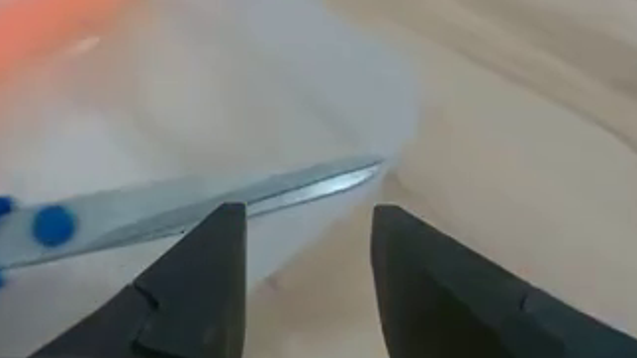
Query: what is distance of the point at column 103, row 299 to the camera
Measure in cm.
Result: Close to 17.8 centimetres.
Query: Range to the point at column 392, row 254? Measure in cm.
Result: Its depth is about 9.6 centimetres.
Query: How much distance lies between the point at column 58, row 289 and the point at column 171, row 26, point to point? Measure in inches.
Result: The distance is about 4.2 inches.
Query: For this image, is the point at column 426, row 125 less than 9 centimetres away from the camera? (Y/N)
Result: N.
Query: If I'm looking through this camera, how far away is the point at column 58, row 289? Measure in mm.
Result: I'd say 178 millimetres.
